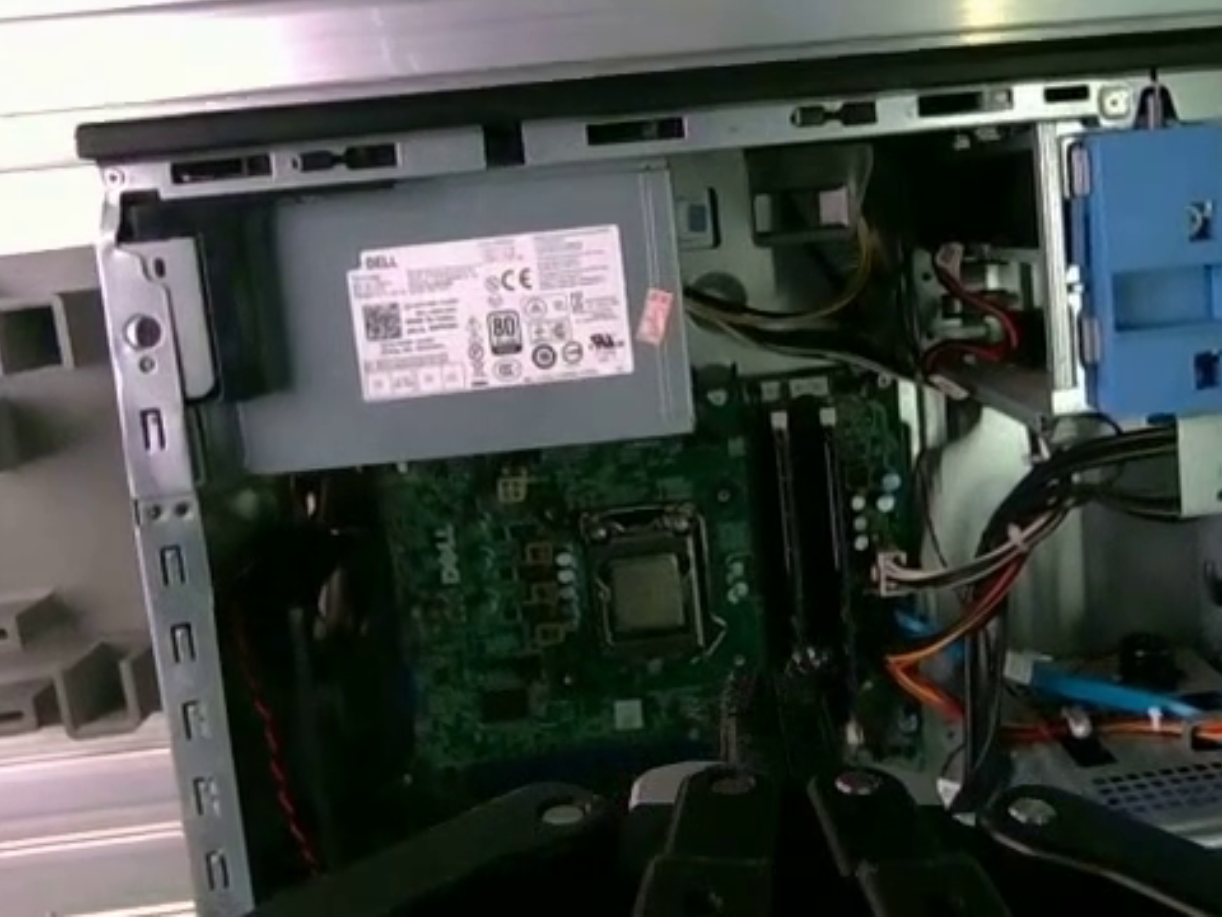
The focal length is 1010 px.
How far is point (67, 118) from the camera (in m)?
0.428
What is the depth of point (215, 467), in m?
0.282
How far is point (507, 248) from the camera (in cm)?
28.6
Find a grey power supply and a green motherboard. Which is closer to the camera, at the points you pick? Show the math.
Grey power supply: pixel (474, 312), depth: about 28.7 cm
Green motherboard: pixel (576, 579), depth: about 43.9 cm
Compare the depths: 28.7 < 43.9
Answer: grey power supply
